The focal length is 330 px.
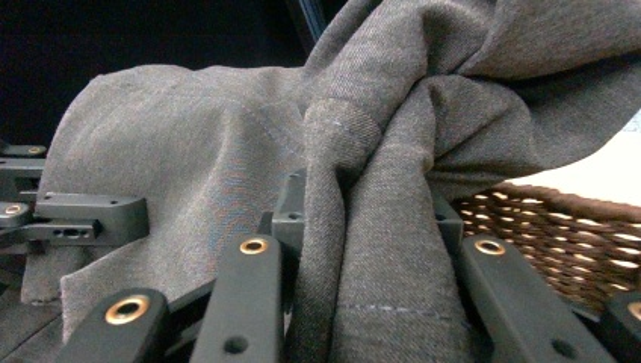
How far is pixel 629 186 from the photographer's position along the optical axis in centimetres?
29.7

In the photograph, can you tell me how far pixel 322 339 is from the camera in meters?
0.063

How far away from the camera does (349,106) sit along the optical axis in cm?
8.1

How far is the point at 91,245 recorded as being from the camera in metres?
0.149

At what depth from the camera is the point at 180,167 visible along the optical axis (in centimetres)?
14.1

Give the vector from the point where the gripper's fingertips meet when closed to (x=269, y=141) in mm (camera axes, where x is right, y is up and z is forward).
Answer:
(-27, 21, 5)

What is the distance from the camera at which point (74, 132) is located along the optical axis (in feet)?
0.497

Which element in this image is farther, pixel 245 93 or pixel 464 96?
pixel 245 93

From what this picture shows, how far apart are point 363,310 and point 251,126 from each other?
79 millimetres

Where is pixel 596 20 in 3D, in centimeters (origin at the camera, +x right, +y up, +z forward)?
(7.4, 4.3, 8.7)

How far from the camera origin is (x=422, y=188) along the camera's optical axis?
0.074 m

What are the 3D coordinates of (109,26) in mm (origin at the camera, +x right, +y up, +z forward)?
(-522, 384, 810)

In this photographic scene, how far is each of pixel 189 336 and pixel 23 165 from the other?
6.59 inches

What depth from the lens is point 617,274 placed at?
187 millimetres

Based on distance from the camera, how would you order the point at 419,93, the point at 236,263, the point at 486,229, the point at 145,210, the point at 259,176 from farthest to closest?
the point at 486,229, the point at 145,210, the point at 259,176, the point at 419,93, the point at 236,263

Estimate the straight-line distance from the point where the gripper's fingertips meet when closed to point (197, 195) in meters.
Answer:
0.056

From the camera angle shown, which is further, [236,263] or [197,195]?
[197,195]

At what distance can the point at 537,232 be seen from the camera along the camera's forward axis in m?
0.205

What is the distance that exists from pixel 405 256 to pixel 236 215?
58mm

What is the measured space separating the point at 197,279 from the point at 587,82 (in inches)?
5.35

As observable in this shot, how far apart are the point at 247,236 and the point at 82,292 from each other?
0.352ft

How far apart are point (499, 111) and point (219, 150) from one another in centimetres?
9.4

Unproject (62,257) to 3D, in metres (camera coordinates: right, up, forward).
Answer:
(-0.118, -0.035, 0.149)

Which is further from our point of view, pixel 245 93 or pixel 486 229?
pixel 486 229

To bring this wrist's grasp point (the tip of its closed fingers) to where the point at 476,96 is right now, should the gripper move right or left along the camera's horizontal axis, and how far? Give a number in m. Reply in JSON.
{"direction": "right", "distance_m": 0.036}

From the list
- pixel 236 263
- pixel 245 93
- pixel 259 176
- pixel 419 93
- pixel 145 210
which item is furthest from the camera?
pixel 145 210

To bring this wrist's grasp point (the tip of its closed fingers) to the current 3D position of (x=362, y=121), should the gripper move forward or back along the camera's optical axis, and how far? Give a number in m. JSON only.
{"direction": "back", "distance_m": 0.033}
